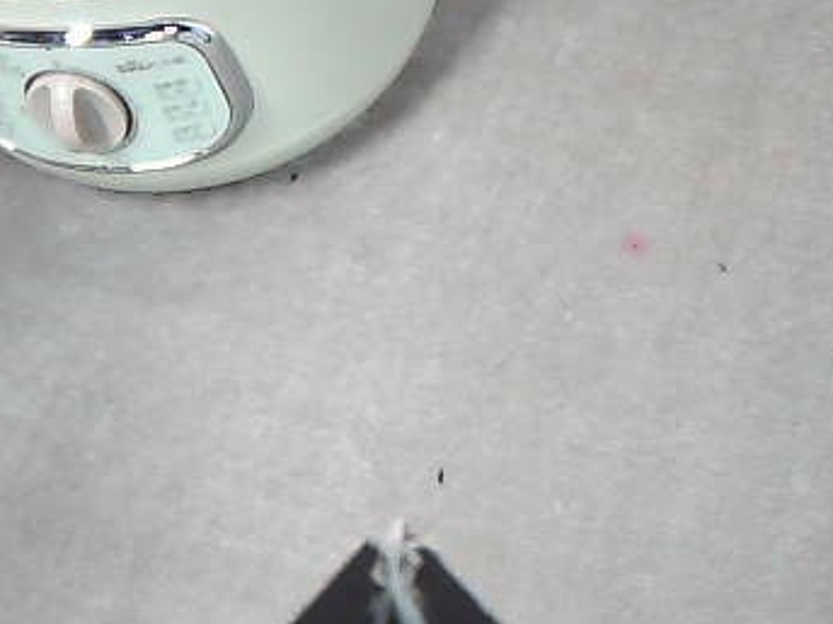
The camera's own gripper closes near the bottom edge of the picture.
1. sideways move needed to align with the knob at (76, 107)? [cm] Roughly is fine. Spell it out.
left by twelve centimetres
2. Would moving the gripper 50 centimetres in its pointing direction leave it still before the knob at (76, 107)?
nope
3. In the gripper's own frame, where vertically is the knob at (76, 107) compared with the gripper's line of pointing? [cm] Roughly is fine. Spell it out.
up by one centimetre
